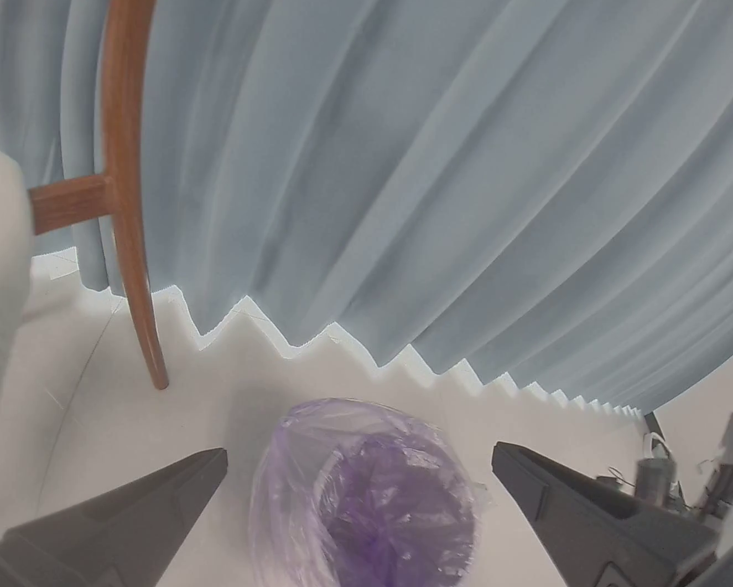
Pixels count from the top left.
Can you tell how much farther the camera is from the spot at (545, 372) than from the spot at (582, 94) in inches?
21.6 in.
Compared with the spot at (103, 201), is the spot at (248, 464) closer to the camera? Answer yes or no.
No.
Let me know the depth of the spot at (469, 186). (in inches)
16.5 in.
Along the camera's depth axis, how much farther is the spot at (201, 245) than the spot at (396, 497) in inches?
4.1 in.
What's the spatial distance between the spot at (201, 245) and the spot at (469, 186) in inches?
16.4 in.
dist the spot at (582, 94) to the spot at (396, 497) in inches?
21.8 in.
